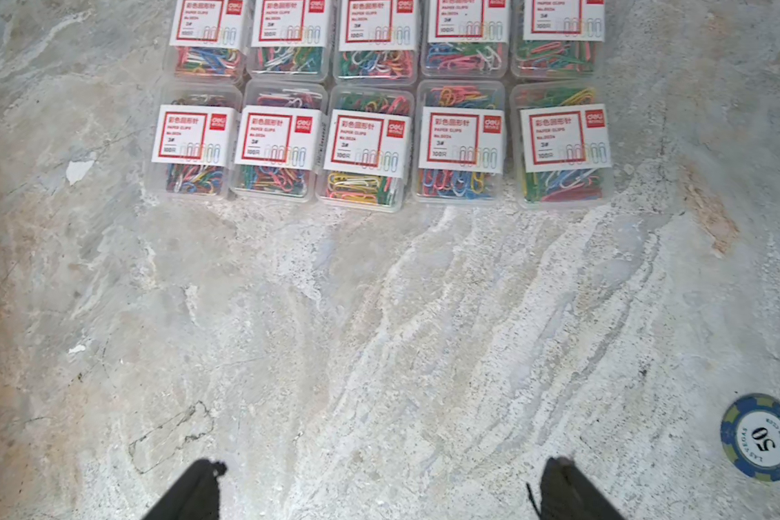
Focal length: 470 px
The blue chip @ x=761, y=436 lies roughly 26.9 centimetres from the fingertips.
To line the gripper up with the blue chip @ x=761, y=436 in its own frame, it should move 21.0 centimetres right and 12.1 centimetres down.
